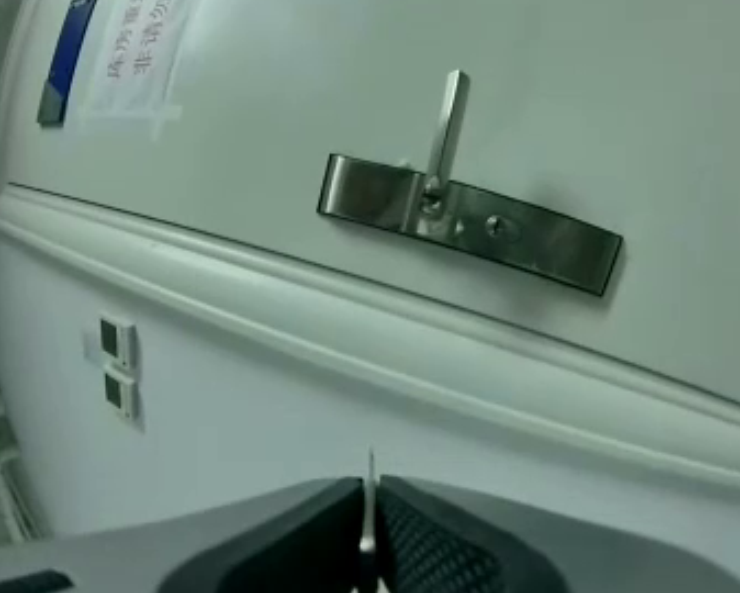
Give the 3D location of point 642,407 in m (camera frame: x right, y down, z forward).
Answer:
(0.316, 0.125, 0.307)

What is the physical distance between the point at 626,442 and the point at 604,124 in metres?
0.356

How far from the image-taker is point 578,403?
322 mm

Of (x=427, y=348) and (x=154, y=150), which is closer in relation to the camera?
(x=427, y=348)

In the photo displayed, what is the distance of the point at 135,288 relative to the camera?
1.406 feet

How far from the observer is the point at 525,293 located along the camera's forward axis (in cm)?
33.3

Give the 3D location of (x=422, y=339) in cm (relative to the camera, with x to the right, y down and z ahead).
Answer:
(5.8, 4.7, 35.8)

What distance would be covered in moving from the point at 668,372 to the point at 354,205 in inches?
16.20

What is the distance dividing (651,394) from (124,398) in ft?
2.645

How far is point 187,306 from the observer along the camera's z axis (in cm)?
40.9

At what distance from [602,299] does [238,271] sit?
0.426 metres

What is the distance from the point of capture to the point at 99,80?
41.8 centimetres

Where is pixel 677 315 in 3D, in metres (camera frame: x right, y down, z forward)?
(0.344, 0.016, 0.292)

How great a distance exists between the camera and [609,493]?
1.110ft

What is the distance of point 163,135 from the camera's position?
0.404m

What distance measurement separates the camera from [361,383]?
0.394 meters

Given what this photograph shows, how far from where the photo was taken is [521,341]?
0.342 m

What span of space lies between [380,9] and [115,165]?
0.445 meters

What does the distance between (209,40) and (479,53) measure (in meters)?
0.349

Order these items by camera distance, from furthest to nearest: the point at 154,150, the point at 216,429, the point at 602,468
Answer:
the point at 216,429
the point at 154,150
the point at 602,468

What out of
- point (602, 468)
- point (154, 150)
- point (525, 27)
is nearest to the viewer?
point (525, 27)

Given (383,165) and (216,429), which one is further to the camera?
(216,429)

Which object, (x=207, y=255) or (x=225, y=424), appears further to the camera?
(x=225, y=424)
